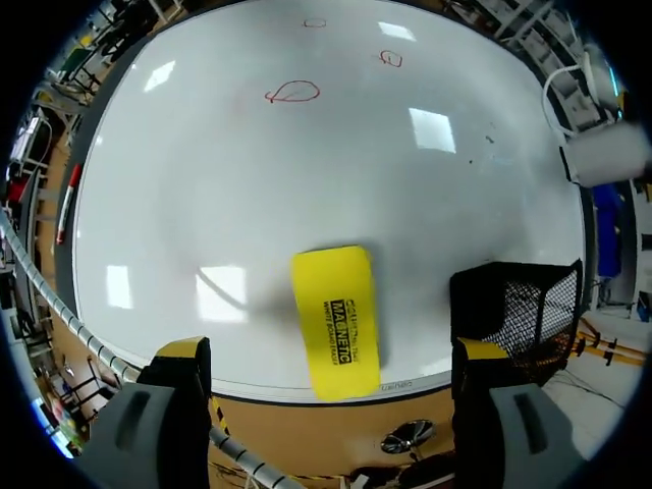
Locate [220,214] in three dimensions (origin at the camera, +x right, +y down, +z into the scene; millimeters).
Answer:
(-88, -28, 153)

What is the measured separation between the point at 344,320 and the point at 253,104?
198 mm

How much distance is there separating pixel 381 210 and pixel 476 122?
0.168m

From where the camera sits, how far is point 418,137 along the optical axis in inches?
6.46

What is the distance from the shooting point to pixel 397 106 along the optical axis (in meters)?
0.164

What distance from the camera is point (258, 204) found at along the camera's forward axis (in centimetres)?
15.5

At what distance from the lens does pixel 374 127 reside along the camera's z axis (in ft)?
0.530

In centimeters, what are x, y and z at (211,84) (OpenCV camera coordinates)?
(-13.0, -17.9, 15.3)

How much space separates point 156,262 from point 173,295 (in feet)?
0.118

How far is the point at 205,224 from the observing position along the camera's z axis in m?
0.152

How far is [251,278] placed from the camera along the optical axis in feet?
0.504

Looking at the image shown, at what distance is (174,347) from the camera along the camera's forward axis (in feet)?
0.217

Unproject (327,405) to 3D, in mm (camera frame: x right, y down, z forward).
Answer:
(-4, 143, 159)

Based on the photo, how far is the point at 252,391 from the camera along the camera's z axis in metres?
0.152

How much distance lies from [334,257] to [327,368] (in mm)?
76

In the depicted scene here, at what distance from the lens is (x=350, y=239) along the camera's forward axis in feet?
0.521

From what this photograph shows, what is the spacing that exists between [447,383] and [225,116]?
339mm

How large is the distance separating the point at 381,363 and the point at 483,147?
239 mm
